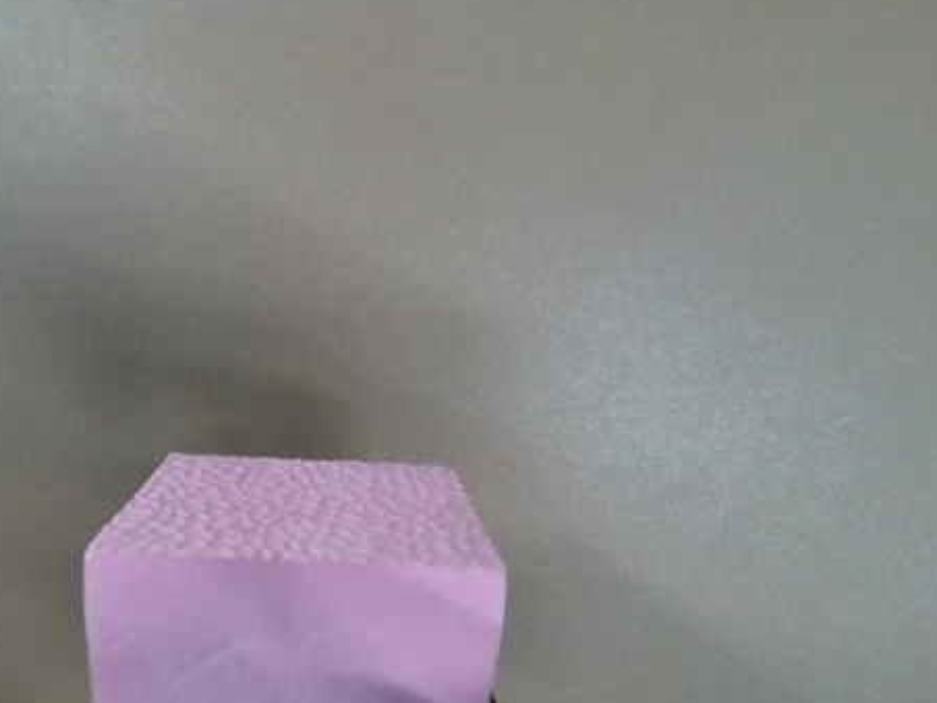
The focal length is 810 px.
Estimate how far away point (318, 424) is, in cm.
24.2
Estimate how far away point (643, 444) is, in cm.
23.2
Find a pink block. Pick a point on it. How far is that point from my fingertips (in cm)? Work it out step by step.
Where the fingertips would meet: at (302, 679), depth ≈ 16.4 cm
Pink block: at (297, 612), depth ≈ 11.1 cm
Forward = object depth - fingertip depth = 11.1 - 16.4 = -5.3 cm
Right of the fingertips ≈ 0.3 cm
Down from the fingertips ≈ -2.8 cm
Distance = sqrt(forward^2 + right^2 + down^2) = sqrt((-5.3)^2 + 0.3^2 + (-2.8)^2) = 6.0 cm
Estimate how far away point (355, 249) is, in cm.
23.8
